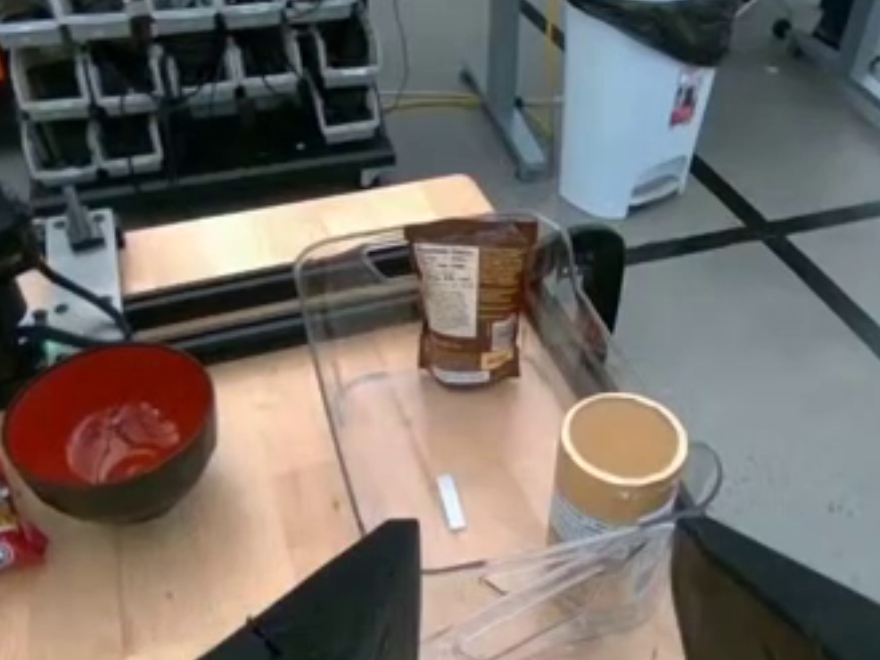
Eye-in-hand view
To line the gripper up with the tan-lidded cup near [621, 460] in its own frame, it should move 6.2 centimetres right and 10.8 centimetres down.
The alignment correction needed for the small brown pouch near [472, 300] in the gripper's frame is 0.5 centimetres left and 7.2 centimetres down.
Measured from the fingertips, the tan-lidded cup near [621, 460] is 29.6 centimetres away.
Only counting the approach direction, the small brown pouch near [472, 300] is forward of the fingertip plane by 42.5 centimetres.
